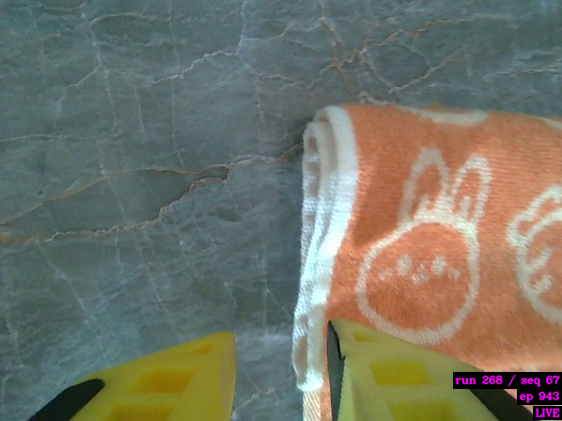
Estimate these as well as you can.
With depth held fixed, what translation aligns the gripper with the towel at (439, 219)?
Right: 5.1 cm, then up: 2.1 cm.
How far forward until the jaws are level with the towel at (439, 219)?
About 3.1 cm.
